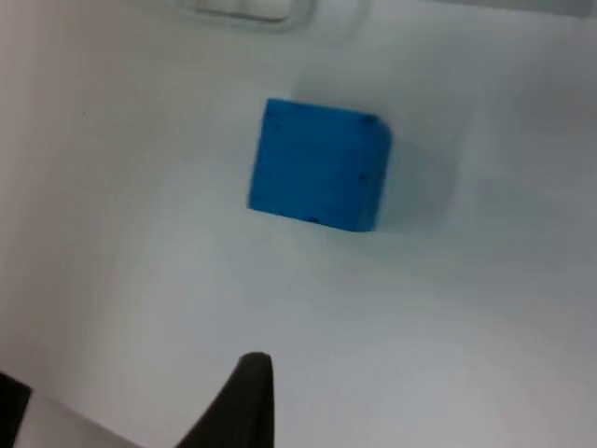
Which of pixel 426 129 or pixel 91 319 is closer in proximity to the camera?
pixel 426 129

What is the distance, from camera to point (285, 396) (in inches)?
11.59

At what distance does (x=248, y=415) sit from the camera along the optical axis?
0.296 ft

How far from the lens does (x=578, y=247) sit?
257mm

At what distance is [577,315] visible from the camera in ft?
0.844

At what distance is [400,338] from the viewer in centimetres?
27.9

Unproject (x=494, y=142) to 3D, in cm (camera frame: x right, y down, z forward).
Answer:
(9.2, -4.6, 26.7)

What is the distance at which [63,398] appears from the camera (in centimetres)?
32.9

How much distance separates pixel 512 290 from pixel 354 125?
0.107 meters

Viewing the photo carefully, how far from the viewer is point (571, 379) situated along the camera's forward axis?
0.849ft

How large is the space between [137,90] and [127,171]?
0.148 feet

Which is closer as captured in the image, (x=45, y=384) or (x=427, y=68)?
(x=427, y=68)

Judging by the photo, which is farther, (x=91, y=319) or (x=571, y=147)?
(x=91, y=319)

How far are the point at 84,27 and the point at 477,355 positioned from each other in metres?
0.275

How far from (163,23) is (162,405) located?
0.208m

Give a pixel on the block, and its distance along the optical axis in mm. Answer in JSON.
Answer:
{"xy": [318, 165], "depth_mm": 243}

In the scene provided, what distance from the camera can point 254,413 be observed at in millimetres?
91

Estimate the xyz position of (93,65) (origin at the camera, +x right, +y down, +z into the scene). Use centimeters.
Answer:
(-11.5, -9.8, 32.3)
